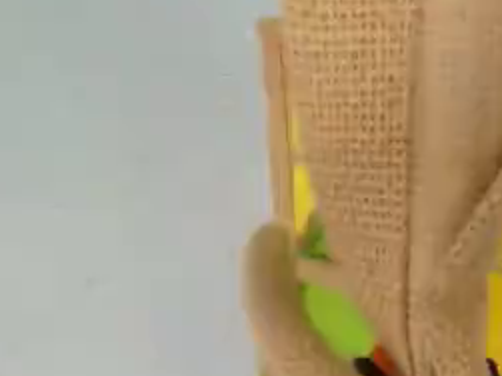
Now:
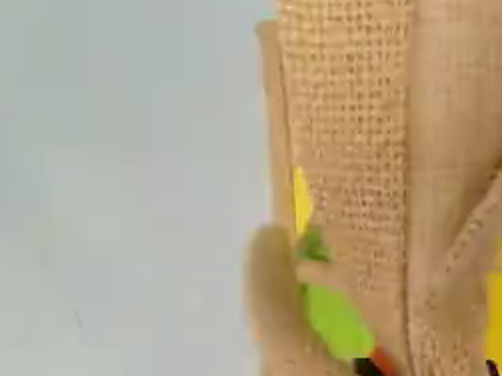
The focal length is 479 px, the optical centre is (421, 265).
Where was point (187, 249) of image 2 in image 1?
[120, 314]
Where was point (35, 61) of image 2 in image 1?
out of view
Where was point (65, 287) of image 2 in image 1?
out of view
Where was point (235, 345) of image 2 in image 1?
out of view
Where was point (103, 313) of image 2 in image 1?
out of view
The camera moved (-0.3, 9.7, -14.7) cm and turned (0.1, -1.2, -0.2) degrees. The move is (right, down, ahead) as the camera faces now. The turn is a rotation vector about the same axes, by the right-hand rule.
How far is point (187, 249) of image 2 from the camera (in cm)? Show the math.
In image 1: (120, 314)
Lens distortion: small
With the camera's turn undone = (120, 314) rotated by (-0.1, 1.2, 0.2) degrees = (134, 313)
Disparity in y = 313 − 249 = 64 px
Pixels from centre = 313 − 265 = 48 px
Depth = (focal length × move down − pixels from centre × move ahead) ÷ disparity = (479 × 9.7 − 48 × (-14.7)) ÷ 64 = (4646.3 − (-705.6)) ÷ 64 = 5351.9 ÷ 64 = 83.6 cm
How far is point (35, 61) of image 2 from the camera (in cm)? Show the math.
In image 1: out of view, so can't triangulate
Depth by eye ≈ 77.4 cm
